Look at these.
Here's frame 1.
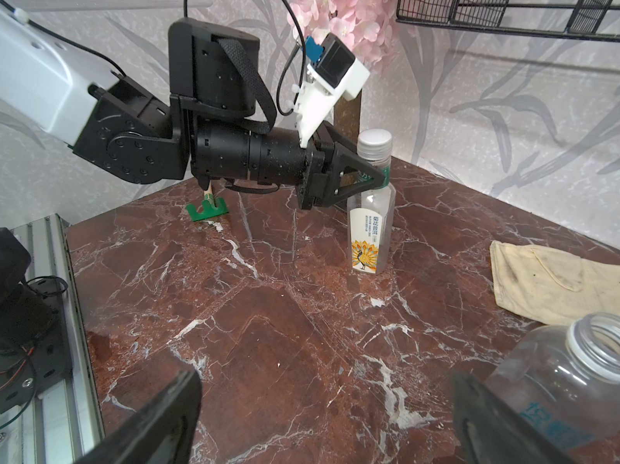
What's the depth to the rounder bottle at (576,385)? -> About 0.173 m
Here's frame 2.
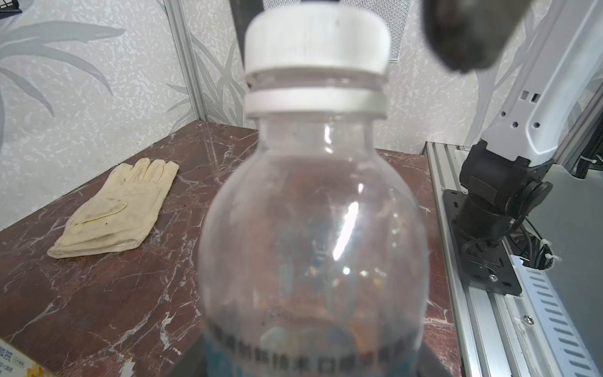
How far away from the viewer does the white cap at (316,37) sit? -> About 0.047 m
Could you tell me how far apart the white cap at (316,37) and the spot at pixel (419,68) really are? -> About 0.633 m
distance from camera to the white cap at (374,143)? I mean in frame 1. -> About 0.292 m
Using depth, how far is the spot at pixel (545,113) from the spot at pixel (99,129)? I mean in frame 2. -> About 0.796 m
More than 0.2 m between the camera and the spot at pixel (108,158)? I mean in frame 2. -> Yes
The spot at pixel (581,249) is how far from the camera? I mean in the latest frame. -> About 0.367 m
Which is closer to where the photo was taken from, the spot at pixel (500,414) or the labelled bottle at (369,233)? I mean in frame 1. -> The spot at pixel (500,414)
